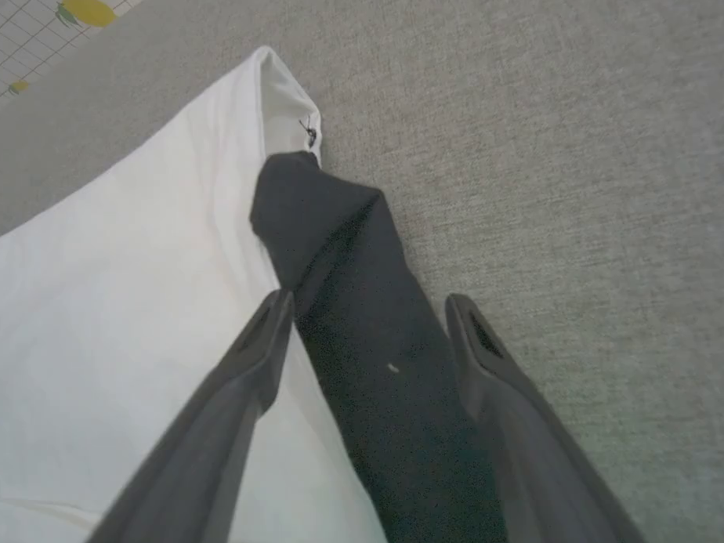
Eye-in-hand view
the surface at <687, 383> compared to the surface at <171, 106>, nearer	the surface at <687, 383>
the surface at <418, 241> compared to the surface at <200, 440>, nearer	the surface at <200, 440>
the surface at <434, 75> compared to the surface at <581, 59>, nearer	the surface at <581, 59>
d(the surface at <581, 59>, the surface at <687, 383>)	10 cm
